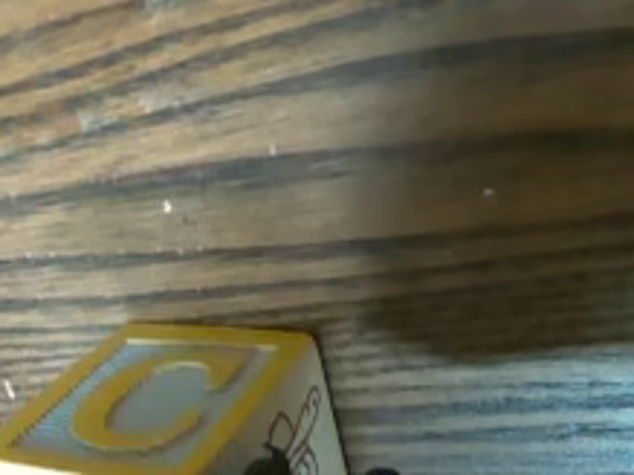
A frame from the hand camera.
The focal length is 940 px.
Q: how far is point 44,117 from point 128,351 in real life
(Unit: cm)
A: 3.2 cm.
Q: Tell me the distance between the camera and point 44,117. (Unit: cm)
A: 12.0 cm.
Q: In this picture, how far from the camera is point 354,183? (Unit: cm)
A: 10.5 cm.
Q: How far is point 128,351 from me, looking through this camera? (Unit: cm)
A: 12.3 cm.
Q: What's the range from the camera to point 334,421? (Unit: cm)
A: 12.0 cm.
Q: What is the depth value of point 461,152? (Unit: cm)
A: 9.8 cm.
